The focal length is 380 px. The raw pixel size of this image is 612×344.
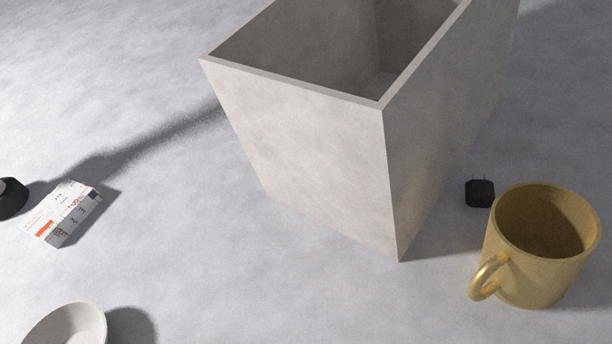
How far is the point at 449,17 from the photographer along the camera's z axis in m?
0.311

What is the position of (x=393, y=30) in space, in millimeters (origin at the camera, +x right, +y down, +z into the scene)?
(129, -210, 568)

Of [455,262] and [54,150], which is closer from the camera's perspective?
[455,262]

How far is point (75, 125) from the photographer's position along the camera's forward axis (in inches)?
30.00

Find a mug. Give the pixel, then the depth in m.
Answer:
(539, 233), 0.383 m

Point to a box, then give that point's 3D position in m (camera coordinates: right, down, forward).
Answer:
[61,212], at (-0.359, 0.060, 0.562)

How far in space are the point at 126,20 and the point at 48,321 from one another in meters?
0.871

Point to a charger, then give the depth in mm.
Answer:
[479, 192], 427 mm

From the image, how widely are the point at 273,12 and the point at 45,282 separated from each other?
1.520 feet

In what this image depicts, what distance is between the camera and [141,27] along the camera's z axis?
3.284ft

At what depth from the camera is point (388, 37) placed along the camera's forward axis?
22.91 inches

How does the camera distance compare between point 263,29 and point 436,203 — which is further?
point 436,203

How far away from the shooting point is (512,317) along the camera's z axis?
1.177 feet

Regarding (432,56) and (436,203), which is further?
(436,203)

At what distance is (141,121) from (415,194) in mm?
547

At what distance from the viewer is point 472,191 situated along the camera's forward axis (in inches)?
16.98

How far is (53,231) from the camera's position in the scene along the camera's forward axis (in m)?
0.542

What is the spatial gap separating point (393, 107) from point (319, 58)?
0.256 m

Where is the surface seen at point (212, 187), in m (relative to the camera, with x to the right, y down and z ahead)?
(-0.136, 0.023, 0.561)

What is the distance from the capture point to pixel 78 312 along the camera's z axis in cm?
45.1
